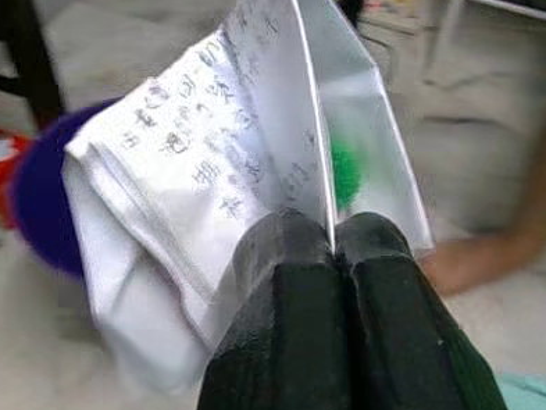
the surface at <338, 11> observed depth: 12.8 cm.
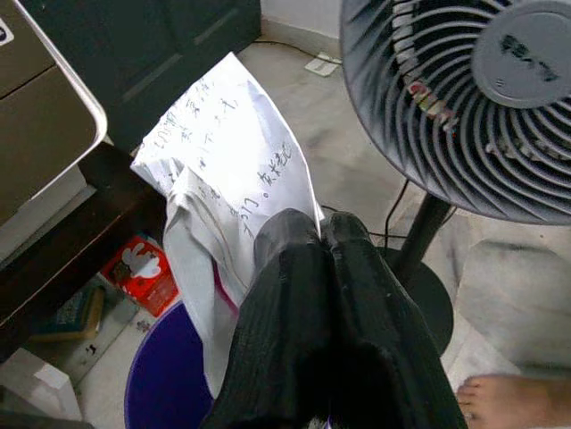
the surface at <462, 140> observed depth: 26.9 cm.
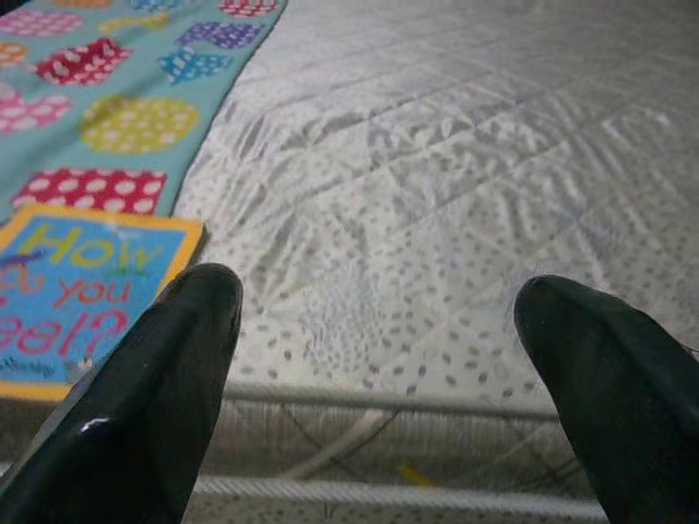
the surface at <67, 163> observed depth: 47.3 cm.
